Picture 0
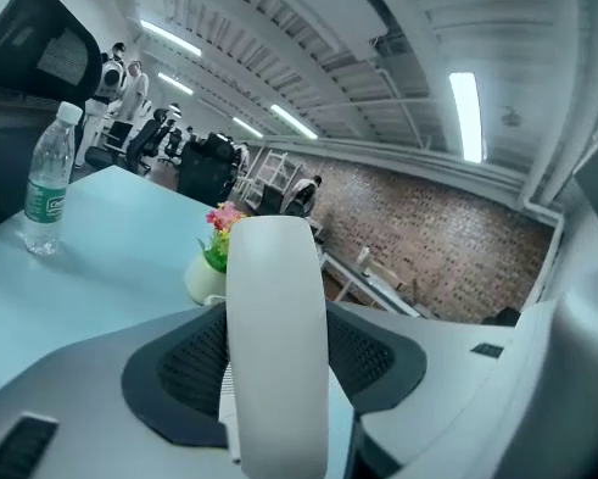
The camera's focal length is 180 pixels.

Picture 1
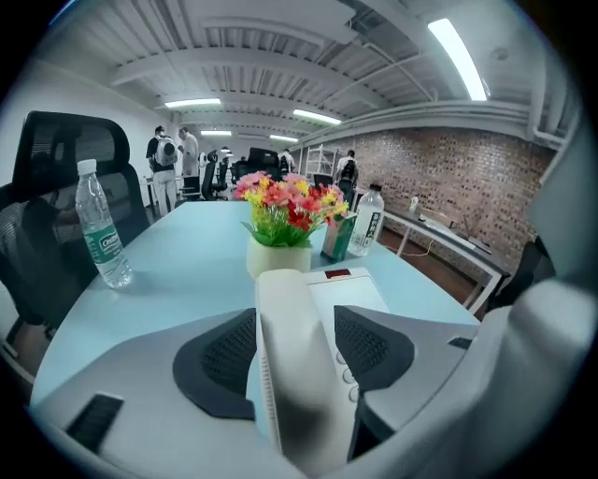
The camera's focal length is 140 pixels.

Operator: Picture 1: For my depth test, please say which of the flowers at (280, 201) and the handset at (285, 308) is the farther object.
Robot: The flowers.
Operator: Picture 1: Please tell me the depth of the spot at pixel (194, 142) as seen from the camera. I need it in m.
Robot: 1.64 meters.
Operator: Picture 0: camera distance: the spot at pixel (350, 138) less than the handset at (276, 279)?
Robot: No.
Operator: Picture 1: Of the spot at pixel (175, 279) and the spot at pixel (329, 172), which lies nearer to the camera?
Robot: The spot at pixel (175, 279).
